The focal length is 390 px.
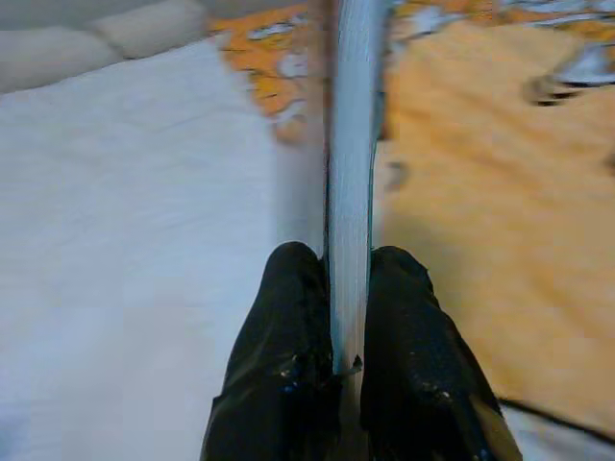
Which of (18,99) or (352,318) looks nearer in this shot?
(352,318)

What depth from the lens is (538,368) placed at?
0.233m

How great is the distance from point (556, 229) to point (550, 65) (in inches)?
9.07

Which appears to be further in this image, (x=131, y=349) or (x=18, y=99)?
(x=18, y=99)

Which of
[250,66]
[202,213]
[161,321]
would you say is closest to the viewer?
[161,321]

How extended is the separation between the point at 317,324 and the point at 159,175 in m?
0.500

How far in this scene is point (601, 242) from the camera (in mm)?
289

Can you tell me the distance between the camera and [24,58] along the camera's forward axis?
91.9cm

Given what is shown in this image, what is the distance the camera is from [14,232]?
46.5 cm

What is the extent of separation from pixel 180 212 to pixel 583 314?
38.4cm

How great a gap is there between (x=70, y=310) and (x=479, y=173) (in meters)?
0.394

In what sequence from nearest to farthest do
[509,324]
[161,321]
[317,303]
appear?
1. [317,303]
2. [509,324]
3. [161,321]

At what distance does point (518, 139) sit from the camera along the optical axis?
37.1cm

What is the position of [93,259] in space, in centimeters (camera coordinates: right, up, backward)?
(-22.7, -3.4, -40.3)

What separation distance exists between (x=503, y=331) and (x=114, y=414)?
0.893 feet

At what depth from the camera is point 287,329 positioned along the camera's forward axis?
0.202 feet

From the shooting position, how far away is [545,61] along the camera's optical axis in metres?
0.434

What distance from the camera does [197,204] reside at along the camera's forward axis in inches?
17.71

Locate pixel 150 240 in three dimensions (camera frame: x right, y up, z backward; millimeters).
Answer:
(-171, -14, -413)

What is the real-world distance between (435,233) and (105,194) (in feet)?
1.359

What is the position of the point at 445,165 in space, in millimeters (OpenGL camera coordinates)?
(127, 59, -368)

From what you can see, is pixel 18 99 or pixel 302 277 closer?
pixel 302 277

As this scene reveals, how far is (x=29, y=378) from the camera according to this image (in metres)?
0.306
